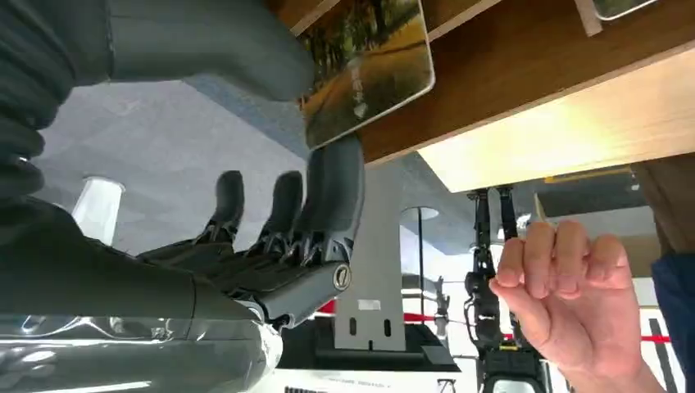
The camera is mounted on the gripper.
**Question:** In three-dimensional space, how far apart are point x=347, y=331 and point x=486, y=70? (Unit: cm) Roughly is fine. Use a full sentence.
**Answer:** The distance from point x=347, y=331 to point x=486, y=70 is 102 cm.

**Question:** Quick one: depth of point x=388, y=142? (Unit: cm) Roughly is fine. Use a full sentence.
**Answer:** From the lens, point x=388, y=142 is about 14 cm away.

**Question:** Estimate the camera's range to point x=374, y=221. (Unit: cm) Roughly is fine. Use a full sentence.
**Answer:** Seen from the camera, point x=374, y=221 lies at a depth of 122 cm.

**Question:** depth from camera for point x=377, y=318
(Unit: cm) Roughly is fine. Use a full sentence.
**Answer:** Judging by eye, point x=377, y=318 is 105 cm from the camera.

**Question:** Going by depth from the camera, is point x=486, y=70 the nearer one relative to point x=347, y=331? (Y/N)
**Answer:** Y

